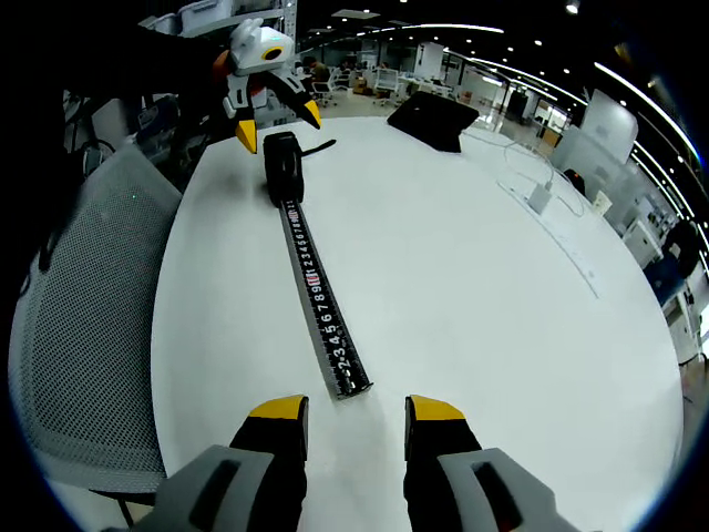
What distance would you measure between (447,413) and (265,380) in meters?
0.133

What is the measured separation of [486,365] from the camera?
0.559 ft

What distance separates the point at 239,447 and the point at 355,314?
0.485 ft

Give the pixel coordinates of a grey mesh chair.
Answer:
(94, 288)

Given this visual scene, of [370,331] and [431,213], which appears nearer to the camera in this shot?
[370,331]

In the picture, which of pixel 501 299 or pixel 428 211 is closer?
pixel 501 299

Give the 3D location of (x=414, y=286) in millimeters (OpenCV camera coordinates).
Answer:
(53, 5, 215)

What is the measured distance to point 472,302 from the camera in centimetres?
20.8

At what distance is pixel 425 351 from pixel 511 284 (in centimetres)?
13.6

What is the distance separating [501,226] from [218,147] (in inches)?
25.24

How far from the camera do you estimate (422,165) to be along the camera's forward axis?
1.205ft

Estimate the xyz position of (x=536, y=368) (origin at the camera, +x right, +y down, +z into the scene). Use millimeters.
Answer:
(172, 84, 166)

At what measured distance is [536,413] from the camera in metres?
0.140

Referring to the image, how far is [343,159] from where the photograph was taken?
36.6cm

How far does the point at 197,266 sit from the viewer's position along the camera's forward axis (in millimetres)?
221

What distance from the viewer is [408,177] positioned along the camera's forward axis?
1.096 ft

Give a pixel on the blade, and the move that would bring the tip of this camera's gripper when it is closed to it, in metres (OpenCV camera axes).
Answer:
[320,299], offset (-0.035, -0.046, 0.070)

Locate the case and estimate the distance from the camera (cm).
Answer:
(280,165), 25.7 cm

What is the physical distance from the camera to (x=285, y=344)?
177 millimetres

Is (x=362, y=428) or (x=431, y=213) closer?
(x=362, y=428)
